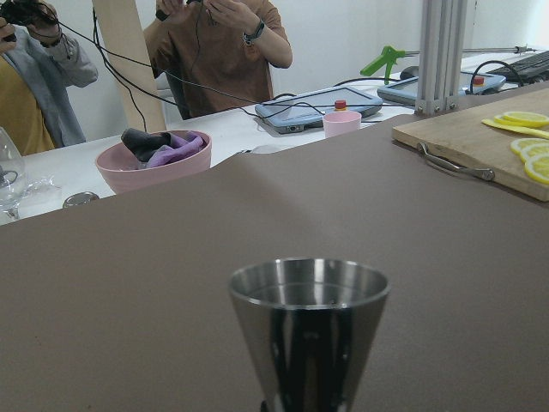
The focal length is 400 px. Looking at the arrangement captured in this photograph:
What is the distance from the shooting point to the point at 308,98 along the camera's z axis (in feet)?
3.77

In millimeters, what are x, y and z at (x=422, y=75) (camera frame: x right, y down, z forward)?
(230, -206, 621)

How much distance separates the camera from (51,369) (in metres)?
0.27

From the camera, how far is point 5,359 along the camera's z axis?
0.932 feet

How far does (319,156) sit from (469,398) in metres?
0.38

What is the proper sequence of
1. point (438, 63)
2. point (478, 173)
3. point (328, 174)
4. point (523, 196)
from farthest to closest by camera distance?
point (438, 63) > point (328, 174) > point (478, 173) > point (523, 196)

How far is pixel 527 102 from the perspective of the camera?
0.61 m

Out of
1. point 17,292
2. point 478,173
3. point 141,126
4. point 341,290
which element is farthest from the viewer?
point 141,126

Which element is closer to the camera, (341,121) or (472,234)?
(472,234)

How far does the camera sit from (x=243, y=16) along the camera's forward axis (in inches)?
45.69

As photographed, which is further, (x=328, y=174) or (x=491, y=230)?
(x=328, y=174)

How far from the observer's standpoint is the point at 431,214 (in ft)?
1.29

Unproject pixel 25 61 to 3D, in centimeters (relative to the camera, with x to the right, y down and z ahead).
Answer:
(-76.6, -45.1, 121.7)

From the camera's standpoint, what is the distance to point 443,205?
40.3cm

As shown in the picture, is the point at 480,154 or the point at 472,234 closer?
the point at 472,234

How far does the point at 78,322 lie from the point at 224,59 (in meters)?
1.21

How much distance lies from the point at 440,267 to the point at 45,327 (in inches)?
12.38

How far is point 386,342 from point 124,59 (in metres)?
0.96

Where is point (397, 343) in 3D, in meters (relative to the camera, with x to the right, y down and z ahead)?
(0.080, 0.088, 0.259)

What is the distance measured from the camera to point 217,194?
485mm

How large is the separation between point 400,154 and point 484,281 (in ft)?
0.85

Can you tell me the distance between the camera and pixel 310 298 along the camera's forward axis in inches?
7.07

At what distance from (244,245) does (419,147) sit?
11.20 inches
